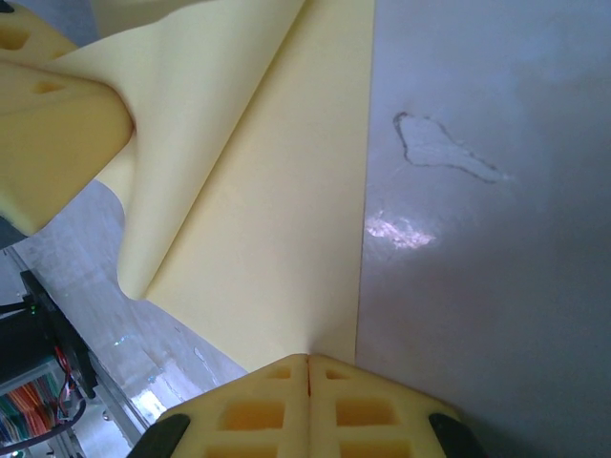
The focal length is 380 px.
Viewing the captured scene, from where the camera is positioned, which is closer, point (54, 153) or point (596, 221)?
point (596, 221)

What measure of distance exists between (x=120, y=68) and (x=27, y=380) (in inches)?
16.76

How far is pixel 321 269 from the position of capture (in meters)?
0.079

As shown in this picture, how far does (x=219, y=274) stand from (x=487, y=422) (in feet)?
0.253

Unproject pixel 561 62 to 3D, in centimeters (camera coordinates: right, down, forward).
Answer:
(2.8, -1.9, 4.1)

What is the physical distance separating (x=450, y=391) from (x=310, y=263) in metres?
0.036

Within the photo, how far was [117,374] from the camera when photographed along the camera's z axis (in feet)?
0.905

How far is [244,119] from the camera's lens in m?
0.081

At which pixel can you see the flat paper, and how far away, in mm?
[277, 191], 81 mm

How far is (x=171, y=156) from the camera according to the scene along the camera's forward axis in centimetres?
8.8

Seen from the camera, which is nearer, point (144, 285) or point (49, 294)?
point (144, 285)

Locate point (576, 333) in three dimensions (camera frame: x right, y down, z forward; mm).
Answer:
(35, 13, 48)

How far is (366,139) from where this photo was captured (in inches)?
2.42

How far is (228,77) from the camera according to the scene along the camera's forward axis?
0.227 feet

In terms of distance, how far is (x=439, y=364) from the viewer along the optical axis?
2.58 inches

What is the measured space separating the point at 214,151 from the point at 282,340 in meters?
0.051

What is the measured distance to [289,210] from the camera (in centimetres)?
8.0

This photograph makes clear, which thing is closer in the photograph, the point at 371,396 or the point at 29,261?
the point at 371,396

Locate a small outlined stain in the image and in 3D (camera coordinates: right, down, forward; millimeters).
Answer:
[444, 153], at (20, -11, 53)
